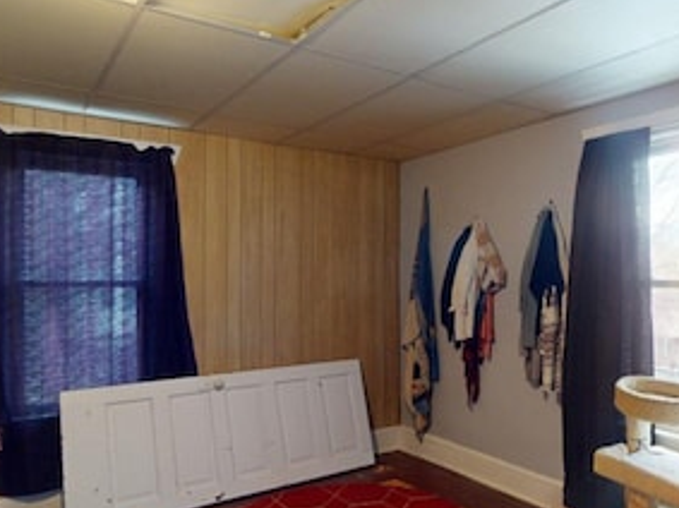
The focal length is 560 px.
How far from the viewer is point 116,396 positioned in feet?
11.5

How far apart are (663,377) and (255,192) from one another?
2834mm

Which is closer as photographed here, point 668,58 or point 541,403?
point 668,58

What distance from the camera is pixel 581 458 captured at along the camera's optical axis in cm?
279

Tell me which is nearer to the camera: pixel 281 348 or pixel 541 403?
pixel 541 403

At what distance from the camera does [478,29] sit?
6.86ft

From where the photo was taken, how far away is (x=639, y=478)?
2.13 metres

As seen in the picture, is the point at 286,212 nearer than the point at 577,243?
No

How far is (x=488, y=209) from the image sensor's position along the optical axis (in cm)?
362

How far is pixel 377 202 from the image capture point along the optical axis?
4.51 metres

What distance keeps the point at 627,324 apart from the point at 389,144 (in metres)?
2.07

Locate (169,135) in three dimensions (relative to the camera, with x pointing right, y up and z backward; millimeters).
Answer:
(-1031, 747, -3802)

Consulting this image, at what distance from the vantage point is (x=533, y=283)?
10.3 ft

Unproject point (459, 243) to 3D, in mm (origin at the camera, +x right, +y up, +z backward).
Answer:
(864, 70, -3795)

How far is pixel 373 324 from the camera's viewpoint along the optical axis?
4473mm

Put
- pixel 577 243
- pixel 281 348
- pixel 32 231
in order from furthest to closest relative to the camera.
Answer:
1. pixel 281 348
2. pixel 32 231
3. pixel 577 243

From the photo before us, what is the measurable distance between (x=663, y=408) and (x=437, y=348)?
2.12 m

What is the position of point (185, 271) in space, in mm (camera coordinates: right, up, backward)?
(-939, -125, -3800)

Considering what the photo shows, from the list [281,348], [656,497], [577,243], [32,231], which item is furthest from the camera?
[281,348]

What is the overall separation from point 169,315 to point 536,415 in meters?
2.36

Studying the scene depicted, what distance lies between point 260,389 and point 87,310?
1.17m

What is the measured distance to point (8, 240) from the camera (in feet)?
10.9

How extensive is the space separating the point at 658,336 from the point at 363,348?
231 cm
